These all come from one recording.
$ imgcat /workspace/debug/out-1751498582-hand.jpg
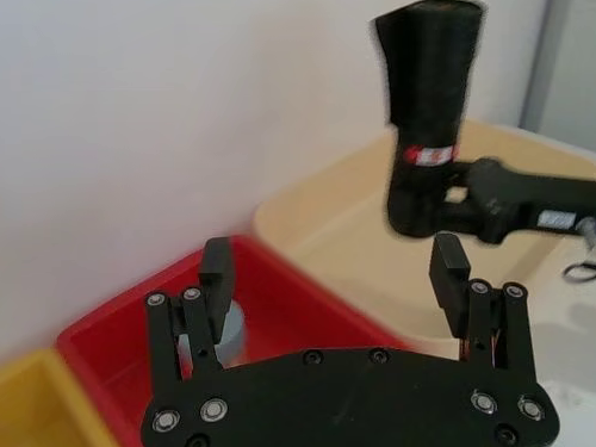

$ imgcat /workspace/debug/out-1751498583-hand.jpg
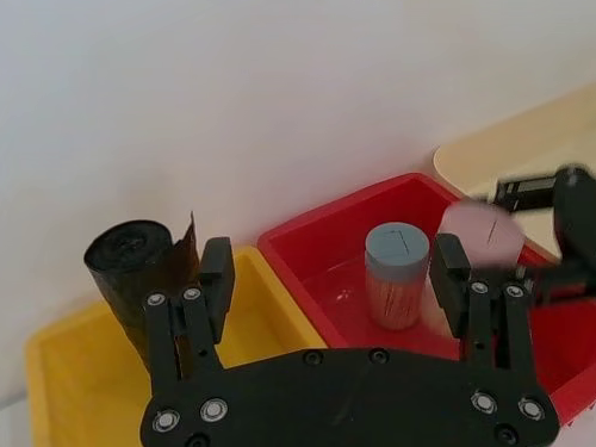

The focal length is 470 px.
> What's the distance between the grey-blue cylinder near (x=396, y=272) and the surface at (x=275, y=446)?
26.9 cm
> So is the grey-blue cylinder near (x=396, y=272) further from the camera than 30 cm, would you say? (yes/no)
yes
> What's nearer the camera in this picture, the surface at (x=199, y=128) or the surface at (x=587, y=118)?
the surface at (x=199, y=128)
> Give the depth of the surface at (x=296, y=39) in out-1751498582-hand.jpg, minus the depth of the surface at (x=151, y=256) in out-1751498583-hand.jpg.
17.7 cm
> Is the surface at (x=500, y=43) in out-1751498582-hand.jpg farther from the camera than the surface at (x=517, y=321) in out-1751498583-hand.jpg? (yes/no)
yes
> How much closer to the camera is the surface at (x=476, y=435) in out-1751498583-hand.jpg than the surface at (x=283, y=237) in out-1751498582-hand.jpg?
42.7 cm
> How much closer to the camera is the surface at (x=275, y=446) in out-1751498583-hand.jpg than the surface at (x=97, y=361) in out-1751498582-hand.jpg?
30.0 cm
